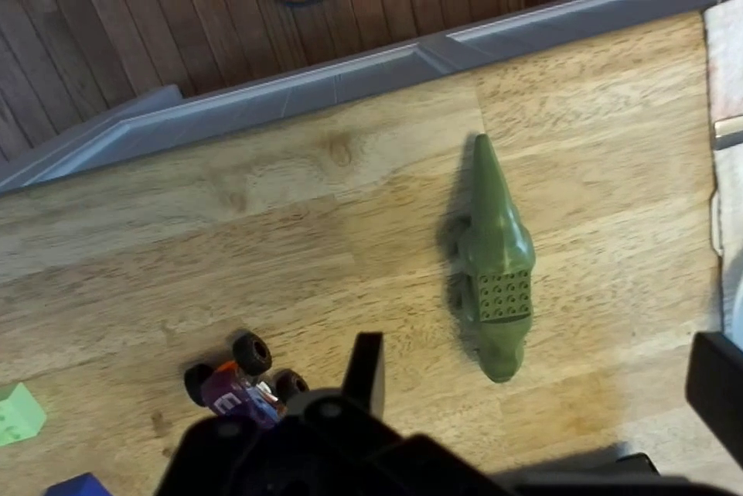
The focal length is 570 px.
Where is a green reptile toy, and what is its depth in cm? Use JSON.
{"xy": [502, 259], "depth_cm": 32.1}
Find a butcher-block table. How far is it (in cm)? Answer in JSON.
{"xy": [282, 254], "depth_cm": 35.9}
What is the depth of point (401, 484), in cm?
8.6
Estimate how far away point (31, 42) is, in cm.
110.6
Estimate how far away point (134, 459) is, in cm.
41.6
